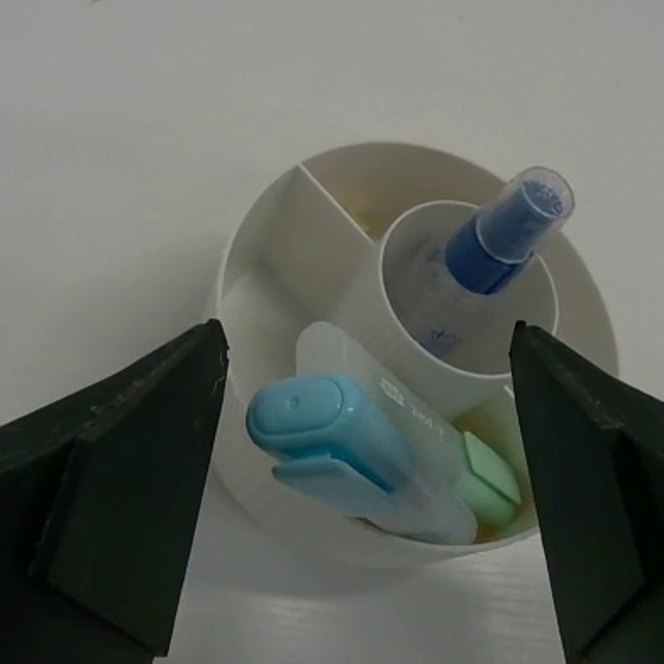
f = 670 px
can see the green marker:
Yes
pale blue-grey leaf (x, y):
Can't see any pale blue-grey leaf
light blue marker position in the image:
(339, 429)
